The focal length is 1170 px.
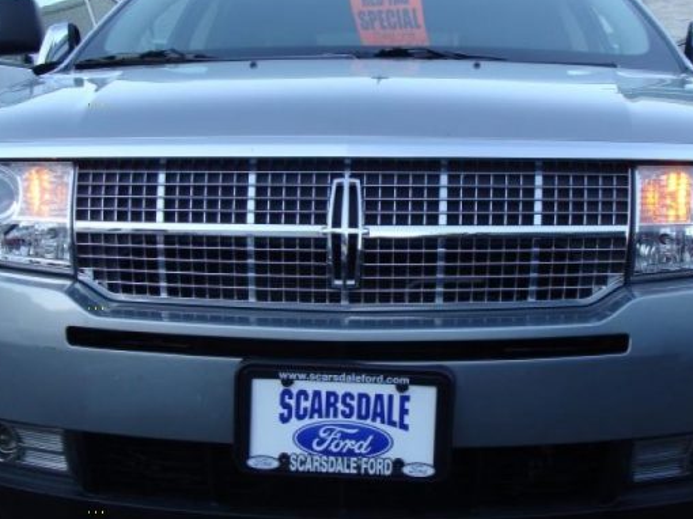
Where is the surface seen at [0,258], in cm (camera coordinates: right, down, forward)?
(-66, 0, 225)

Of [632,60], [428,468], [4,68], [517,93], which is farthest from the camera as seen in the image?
[4,68]

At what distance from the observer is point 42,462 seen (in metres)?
2.21

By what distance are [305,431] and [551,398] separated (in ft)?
1.40

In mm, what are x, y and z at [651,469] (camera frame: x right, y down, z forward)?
(558, 384, 2145)

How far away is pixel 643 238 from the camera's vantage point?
7.14 ft

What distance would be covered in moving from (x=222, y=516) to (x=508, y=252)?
70 centimetres

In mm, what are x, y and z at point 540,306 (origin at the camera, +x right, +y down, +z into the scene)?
(351, 85, 2125)

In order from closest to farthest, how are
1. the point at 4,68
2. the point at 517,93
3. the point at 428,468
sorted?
1. the point at 428,468
2. the point at 517,93
3. the point at 4,68

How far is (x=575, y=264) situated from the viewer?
2.16 meters

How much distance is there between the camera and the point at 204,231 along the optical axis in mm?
2155

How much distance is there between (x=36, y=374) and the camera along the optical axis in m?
2.12

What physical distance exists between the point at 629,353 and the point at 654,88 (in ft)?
2.64

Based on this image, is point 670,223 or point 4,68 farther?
point 4,68

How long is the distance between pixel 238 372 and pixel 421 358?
1.04 feet

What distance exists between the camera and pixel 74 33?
3631mm

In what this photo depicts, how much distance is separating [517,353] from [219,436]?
0.54 m

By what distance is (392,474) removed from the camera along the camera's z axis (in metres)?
2.03

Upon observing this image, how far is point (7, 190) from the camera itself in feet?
7.47

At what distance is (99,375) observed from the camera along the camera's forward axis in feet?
6.84

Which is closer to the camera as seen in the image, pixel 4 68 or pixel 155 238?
pixel 155 238

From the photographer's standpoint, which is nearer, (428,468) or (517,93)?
(428,468)

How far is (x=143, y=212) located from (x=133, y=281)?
130mm
